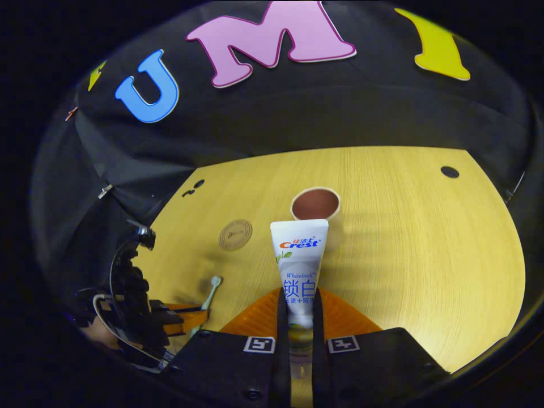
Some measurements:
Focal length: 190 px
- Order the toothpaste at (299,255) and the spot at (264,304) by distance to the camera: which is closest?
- That's the spot at (264,304).
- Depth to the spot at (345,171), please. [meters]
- It's about 0.441 m away.
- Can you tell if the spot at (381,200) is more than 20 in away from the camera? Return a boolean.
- false
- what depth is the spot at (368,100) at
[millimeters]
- Its depth is about 337 mm.
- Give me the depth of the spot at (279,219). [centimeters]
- Looks like 41.3 cm.
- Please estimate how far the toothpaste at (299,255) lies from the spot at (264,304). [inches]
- About 2.0 in.
